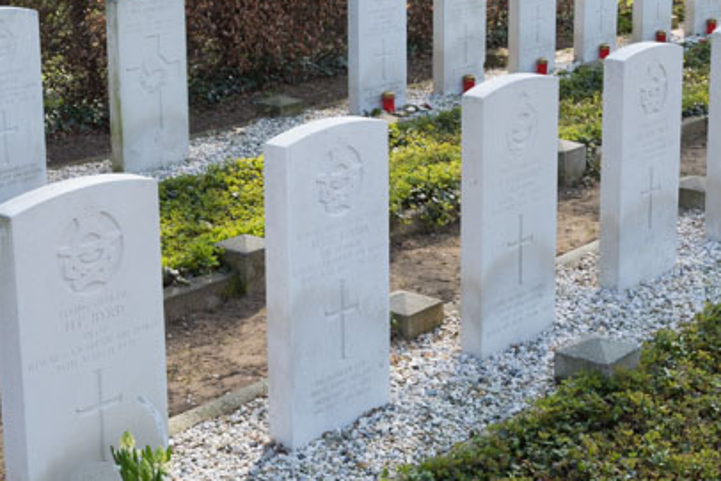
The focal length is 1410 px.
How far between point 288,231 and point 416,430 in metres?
0.98

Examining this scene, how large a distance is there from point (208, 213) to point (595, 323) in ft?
8.44

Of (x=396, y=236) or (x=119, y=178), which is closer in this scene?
(x=119, y=178)

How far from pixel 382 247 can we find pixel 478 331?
0.76m

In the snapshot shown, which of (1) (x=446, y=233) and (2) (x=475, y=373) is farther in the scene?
(1) (x=446, y=233)

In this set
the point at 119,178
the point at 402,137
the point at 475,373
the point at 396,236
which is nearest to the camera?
the point at 119,178

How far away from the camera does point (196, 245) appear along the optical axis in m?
7.54

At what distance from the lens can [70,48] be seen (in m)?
10.6

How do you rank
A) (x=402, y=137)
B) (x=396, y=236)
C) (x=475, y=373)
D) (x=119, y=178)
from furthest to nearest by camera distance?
(x=402, y=137) → (x=396, y=236) → (x=475, y=373) → (x=119, y=178)

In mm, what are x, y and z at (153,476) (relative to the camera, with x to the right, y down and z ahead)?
(-657, 746, 4511)

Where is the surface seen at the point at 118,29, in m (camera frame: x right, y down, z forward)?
(-1.56, -1.36, 8.94)

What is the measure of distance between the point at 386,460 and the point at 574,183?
4330mm

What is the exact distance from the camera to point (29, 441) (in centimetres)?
450

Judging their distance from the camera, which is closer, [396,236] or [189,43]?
[396,236]

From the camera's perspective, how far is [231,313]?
23.9 ft

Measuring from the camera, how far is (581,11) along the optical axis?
12.3 m

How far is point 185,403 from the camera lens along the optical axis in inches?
244

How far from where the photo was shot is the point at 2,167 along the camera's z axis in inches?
331

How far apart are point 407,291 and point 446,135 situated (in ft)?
11.7

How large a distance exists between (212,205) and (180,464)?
10.8 feet

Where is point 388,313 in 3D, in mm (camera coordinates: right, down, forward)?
(112, 298, 5843)

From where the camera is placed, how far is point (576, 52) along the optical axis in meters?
12.3

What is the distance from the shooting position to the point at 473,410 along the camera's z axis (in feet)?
18.9
